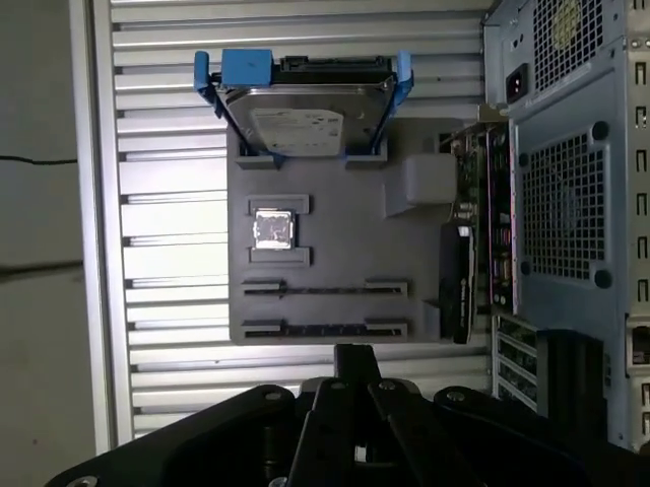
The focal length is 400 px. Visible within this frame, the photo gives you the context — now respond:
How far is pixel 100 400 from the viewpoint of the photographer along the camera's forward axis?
36.9 centimetres

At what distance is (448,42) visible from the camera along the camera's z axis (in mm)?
370

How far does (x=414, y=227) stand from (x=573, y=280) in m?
0.144

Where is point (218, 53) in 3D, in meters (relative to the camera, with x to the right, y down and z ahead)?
(-0.099, -0.181, 0.368)

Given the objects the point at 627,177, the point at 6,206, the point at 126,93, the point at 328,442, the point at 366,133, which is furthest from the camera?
the point at 6,206

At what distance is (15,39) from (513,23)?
1.374 metres

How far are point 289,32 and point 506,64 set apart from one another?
0.641 ft

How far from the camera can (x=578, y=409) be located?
226 mm

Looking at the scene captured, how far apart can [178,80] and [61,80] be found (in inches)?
40.73

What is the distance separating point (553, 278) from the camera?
0.269m

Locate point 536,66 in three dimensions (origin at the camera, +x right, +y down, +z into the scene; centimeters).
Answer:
(16.1, -13.9, 30.3)

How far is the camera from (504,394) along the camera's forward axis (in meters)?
0.347

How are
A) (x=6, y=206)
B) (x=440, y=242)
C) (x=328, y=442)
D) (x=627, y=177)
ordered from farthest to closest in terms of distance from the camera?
(x=6, y=206), (x=440, y=242), (x=627, y=177), (x=328, y=442)

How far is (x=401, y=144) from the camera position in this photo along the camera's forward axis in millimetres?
365

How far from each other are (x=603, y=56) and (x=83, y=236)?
0.414 m

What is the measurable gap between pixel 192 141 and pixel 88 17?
0.487ft

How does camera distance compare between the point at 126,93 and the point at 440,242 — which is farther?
the point at 126,93

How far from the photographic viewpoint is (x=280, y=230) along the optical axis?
352 mm

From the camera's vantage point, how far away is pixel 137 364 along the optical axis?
1.228 ft

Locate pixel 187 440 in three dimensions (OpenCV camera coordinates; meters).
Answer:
(-0.030, 0.042, 0.087)

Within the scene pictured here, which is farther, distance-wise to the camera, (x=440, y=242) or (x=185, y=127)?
(x=185, y=127)

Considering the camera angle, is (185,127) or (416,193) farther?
(185,127)

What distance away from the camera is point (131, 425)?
0.373m
